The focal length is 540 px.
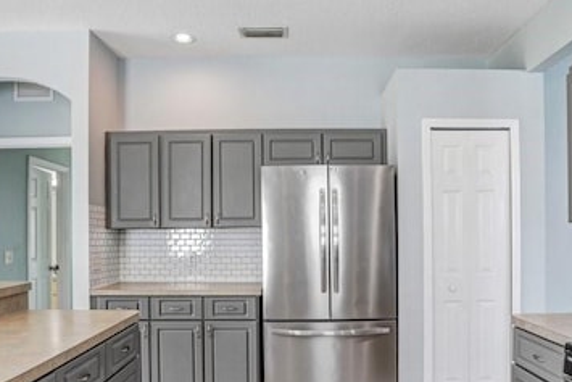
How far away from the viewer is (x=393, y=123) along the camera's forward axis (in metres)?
3.95

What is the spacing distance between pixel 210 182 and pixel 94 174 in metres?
0.86

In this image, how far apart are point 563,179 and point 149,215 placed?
3.15 m

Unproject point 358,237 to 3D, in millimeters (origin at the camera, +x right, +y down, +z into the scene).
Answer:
(506, 330, 3710)

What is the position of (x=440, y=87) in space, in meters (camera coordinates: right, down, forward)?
(1.10, -0.72, 3.85)

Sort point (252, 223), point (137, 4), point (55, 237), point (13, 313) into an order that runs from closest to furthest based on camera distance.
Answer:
point (13, 313), point (137, 4), point (252, 223), point (55, 237)

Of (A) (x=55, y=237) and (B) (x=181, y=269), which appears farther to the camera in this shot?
(A) (x=55, y=237)

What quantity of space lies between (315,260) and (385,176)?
766 millimetres

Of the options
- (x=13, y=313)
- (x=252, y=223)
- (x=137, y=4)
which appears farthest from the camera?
(x=252, y=223)

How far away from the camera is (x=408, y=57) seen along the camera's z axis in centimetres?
461

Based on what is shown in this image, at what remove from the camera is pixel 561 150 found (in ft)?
13.0

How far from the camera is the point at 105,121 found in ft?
14.1

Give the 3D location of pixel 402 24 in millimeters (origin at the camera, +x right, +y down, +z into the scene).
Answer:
(827, -1168, 3895)

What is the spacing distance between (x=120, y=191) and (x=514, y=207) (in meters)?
2.98

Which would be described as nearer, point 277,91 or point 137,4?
point 137,4

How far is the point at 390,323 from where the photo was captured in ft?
12.1

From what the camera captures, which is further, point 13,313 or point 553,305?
point 553,305

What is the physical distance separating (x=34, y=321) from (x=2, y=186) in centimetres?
308

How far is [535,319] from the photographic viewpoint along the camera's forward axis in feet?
8.01

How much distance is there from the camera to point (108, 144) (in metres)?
4.33

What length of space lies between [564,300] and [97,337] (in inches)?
133

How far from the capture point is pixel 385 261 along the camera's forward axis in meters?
3.72

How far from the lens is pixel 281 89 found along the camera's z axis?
462 cm
